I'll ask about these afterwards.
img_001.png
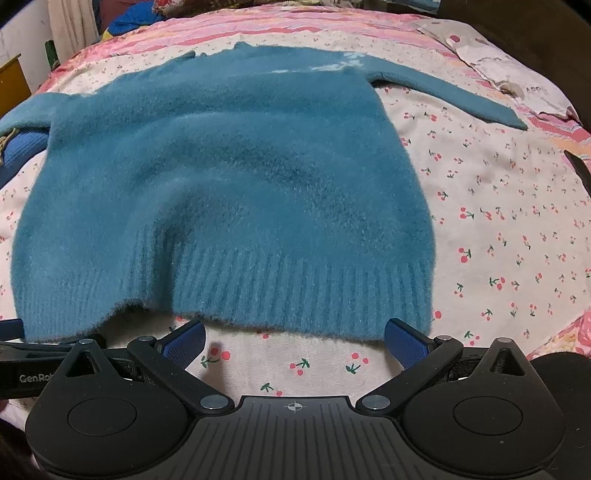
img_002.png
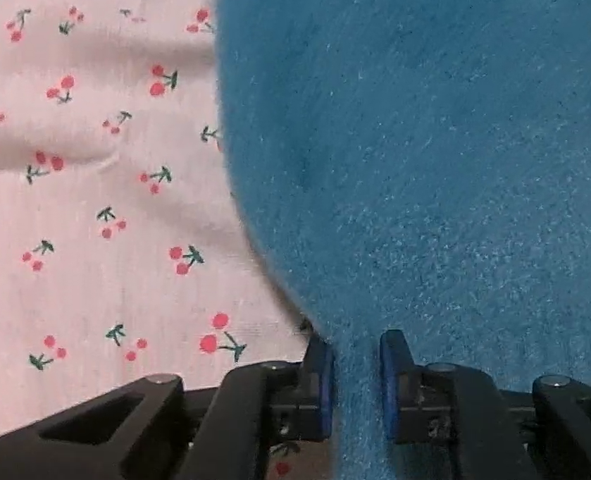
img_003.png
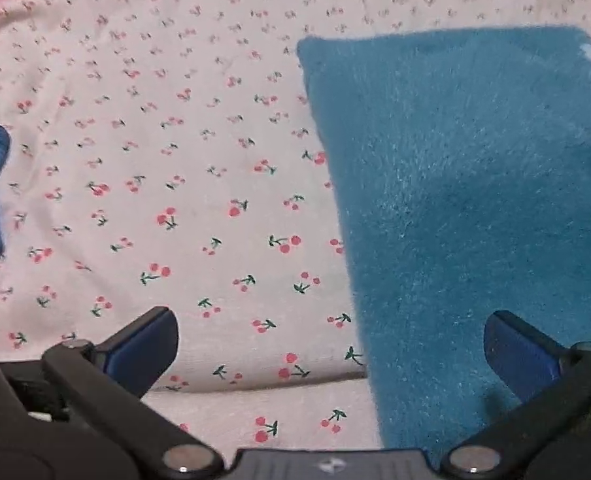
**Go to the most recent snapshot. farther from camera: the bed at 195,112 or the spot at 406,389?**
The bed at 195,112

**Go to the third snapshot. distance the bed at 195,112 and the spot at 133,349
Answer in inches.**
11.7 in

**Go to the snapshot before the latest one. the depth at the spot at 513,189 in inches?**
6.6 in

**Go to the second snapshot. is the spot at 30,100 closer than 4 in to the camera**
No

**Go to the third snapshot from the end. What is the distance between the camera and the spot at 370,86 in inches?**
11.8 in

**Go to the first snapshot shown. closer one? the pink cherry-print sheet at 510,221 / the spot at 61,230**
The spot at 61,230

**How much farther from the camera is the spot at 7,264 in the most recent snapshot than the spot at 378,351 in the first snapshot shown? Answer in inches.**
4.4 in

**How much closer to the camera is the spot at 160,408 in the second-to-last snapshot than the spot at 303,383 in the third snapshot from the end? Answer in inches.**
2.9 in

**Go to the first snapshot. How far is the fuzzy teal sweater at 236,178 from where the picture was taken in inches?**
8.6 in

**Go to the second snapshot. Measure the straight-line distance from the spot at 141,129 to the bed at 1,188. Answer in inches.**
2.5 in

